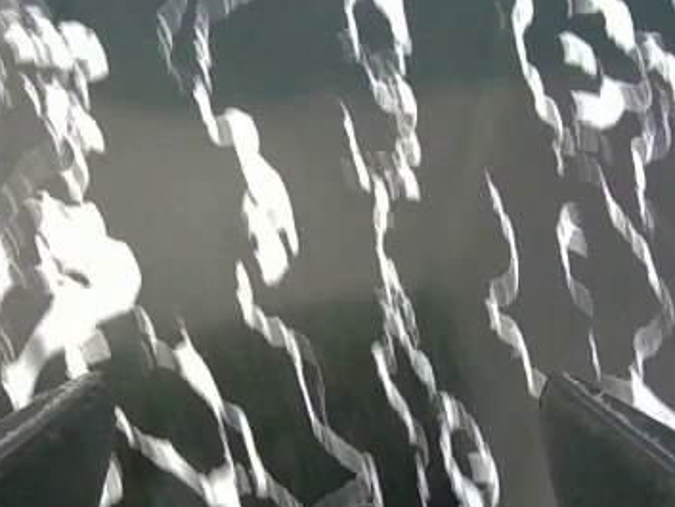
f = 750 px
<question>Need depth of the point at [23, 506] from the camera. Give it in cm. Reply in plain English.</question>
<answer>Roughly 10.5 cm from the viewpoint.</answer>
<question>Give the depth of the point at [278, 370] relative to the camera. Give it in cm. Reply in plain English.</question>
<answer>It's about 19.5 cm away.</answer>
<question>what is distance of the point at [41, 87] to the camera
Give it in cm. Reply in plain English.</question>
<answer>I'd estimate 23.8 cm.</answer>
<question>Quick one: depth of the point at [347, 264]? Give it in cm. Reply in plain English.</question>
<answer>Close to 20.9 cm.</answer>
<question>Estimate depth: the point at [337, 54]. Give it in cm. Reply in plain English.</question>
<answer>The point at [337, 54] sits about 24.4 cm away.</answer>
